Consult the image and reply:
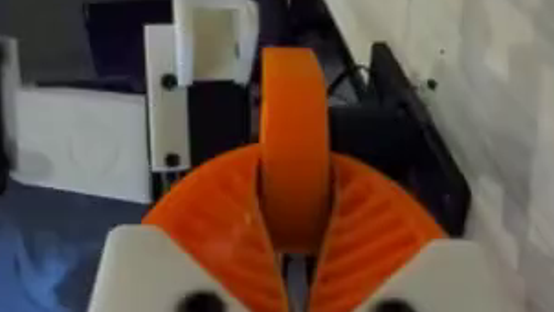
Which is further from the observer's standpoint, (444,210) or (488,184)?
(444,210)

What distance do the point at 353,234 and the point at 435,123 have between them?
1.097ft

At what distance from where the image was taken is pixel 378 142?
1.651 feet

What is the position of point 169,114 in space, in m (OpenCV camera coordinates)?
(-0.052, -0.020, 0.323)

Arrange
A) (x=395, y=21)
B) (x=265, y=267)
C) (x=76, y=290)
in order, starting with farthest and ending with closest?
(x=76, y=290) → (x=395, y=21) → (x=265, y=267)

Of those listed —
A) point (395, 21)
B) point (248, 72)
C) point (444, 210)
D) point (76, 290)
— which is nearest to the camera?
point (248, 72)

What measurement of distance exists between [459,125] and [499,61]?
72 millimetres

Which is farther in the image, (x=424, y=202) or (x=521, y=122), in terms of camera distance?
(x=424, y=202)

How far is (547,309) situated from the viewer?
35.6 centimetres

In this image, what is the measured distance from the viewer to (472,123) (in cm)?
42.4

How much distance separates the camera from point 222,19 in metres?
0.307

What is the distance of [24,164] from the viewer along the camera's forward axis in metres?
0.380

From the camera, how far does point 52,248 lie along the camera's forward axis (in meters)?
2.760

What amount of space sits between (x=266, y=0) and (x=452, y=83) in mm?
614

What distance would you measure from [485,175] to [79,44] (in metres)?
2.973

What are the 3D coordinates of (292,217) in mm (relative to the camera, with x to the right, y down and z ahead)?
(4, 16, 181)

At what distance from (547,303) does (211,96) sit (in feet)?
0.677

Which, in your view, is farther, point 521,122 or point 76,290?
point 76,290

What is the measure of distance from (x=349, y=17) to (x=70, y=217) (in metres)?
2.426

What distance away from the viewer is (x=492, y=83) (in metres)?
0.391

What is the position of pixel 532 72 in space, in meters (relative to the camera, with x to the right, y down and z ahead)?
(0.132, -0.043, 0.346)

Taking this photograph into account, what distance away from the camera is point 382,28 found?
581mm

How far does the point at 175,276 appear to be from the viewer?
148mm
